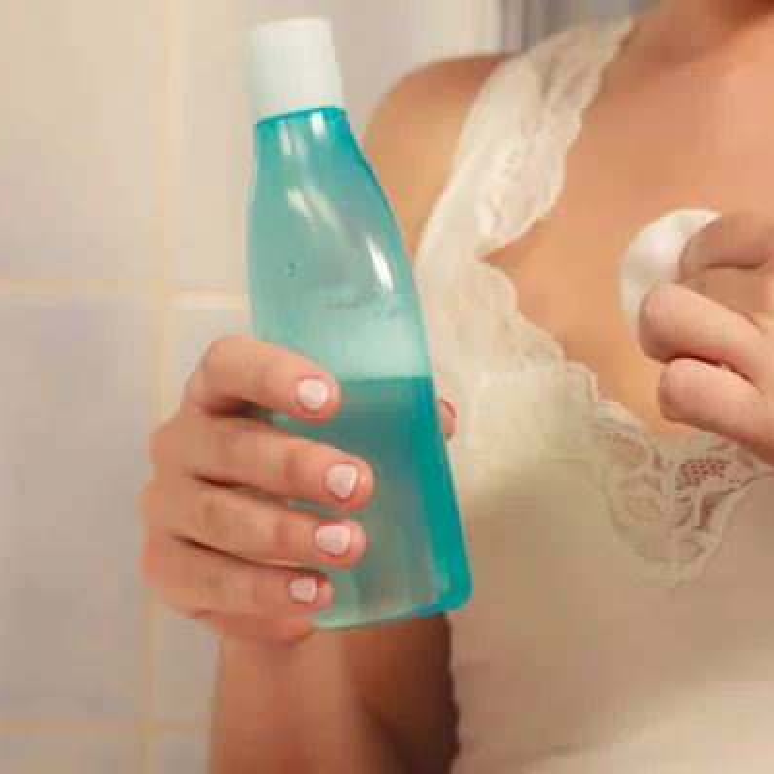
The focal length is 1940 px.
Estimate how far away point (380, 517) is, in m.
0.505
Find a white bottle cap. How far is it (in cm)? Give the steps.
Position in the image: (291, 68)
Edges: (246, 86), (335, 51)
Size in the image = sqrt((335 - 246)^2 + (86 - 51)^2) = 96 px
Real size: about 2.5 cm
Distance = focal length * real size / size in the image = 1940 * 2.5 / 96 = 50.5 cm
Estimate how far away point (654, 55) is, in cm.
69.7
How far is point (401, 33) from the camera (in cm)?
79.0
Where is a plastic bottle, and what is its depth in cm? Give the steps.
Position in the image: (347, 322)
Edges: (277, 26), (422, 612)
Size in the image = sqrt((422 - 277)^2 + (612 - 26)^2) = 604 px
Real size: about 16.0 cm
Distance = focal length * real size / size in the image = 1940 * 16.0 / 604 = 51.4 cm
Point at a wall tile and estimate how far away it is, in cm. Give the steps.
Position in the image: (171, 627)
Edges: (178, 720), (202, 302)
Size in the image = sqrt((202 - 178)^2 + (720 - 302)^2) = 419 px
Real size: about 16.5 cm
Distance = focal length * real size / size in the image = 1940 * 16.5 / 419 = 76.4 cm
